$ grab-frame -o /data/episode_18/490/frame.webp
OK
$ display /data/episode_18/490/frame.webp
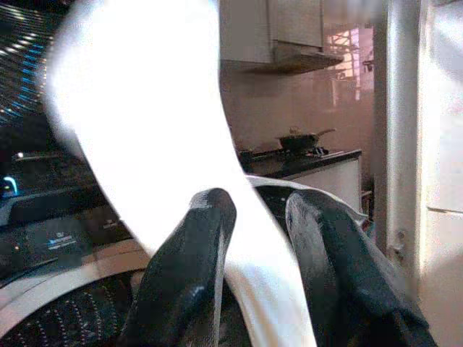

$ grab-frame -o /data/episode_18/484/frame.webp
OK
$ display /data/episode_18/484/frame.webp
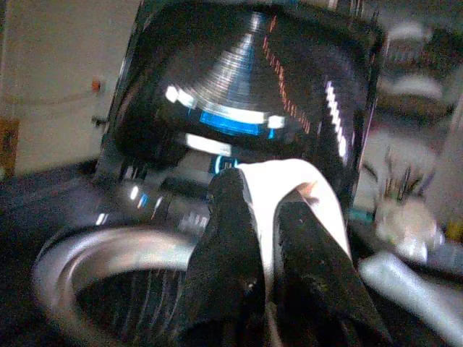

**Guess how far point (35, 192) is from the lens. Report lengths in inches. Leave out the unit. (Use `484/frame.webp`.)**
17.1

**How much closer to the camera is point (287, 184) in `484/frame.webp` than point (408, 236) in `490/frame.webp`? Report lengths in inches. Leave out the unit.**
14.9

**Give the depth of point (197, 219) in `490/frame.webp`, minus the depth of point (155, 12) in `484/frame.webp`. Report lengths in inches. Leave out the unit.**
-17.7

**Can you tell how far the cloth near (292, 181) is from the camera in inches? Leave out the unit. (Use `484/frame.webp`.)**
3.4

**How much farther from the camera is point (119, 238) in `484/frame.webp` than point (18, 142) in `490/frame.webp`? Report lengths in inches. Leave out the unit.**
2.9

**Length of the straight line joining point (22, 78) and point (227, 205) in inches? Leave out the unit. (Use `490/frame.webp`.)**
20.4

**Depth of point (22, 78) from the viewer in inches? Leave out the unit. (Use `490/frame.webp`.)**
18.0

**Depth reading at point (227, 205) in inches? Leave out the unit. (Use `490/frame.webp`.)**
3.7

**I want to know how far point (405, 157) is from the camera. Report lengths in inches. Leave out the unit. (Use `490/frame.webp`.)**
17.3

